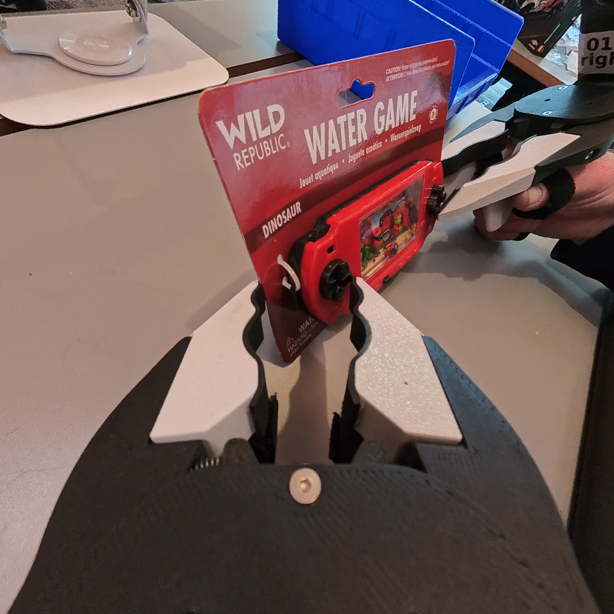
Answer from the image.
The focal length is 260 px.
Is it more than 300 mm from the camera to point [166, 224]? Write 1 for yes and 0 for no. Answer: 0
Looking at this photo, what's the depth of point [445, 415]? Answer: Approx. 66 mm.
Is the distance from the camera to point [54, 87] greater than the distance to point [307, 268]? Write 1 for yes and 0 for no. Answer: 1
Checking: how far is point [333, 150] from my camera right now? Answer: Approx. 124 mm.
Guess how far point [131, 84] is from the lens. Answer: Approx. 263 mm.
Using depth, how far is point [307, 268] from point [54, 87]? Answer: Approx. 314 mm.
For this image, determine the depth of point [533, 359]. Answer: Approx. 233 mm.
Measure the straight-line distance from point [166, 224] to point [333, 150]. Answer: Approx. 149 mm.
